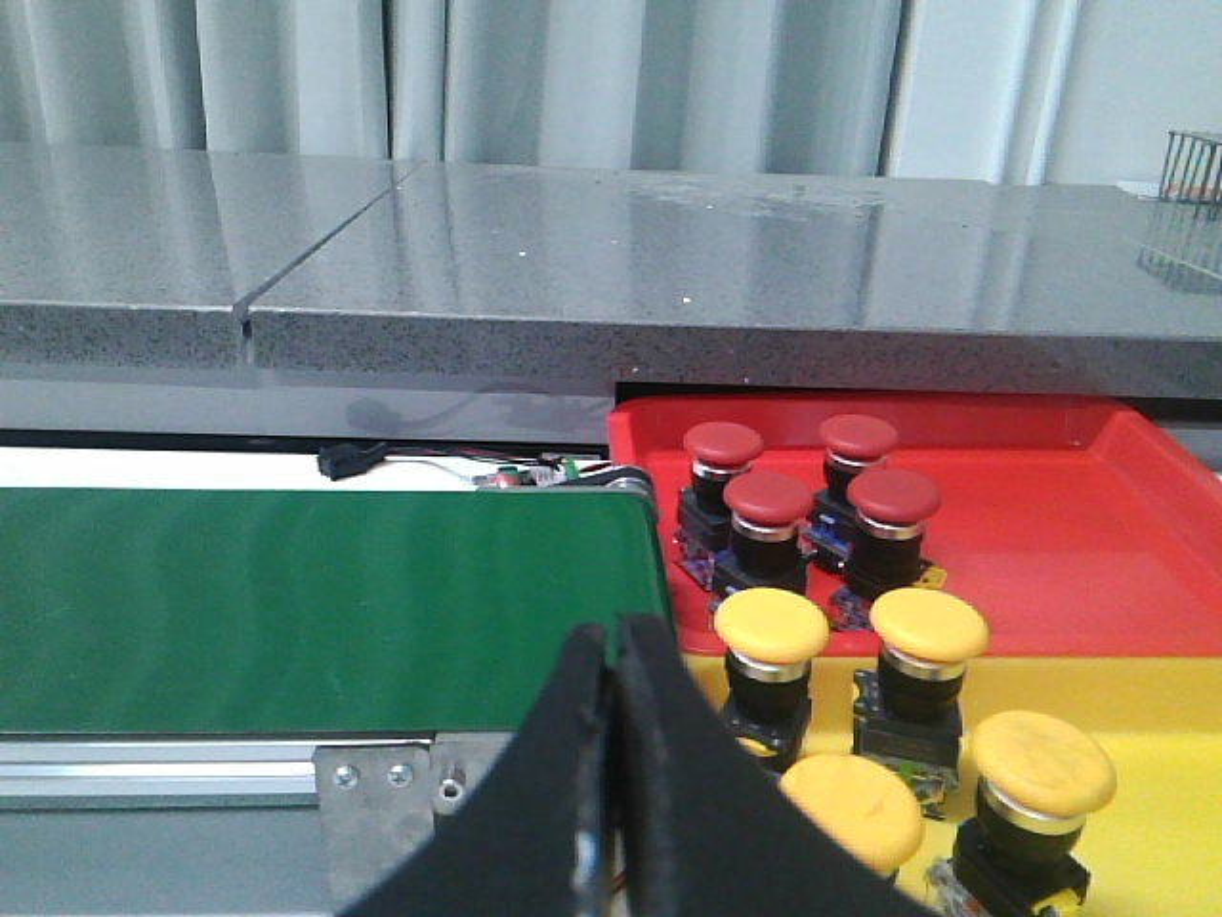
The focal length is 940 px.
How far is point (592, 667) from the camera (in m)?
0.10
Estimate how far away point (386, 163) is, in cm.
106.9
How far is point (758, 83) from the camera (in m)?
1.12
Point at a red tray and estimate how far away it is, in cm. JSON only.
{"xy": [1075, 526], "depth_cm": 52.6}
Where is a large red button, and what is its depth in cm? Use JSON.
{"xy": [888, 495], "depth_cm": 39.6}
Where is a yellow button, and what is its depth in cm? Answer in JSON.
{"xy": [770, 625], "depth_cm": 31.5}
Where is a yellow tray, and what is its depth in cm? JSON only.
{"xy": [1152, 849], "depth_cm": 32.9}
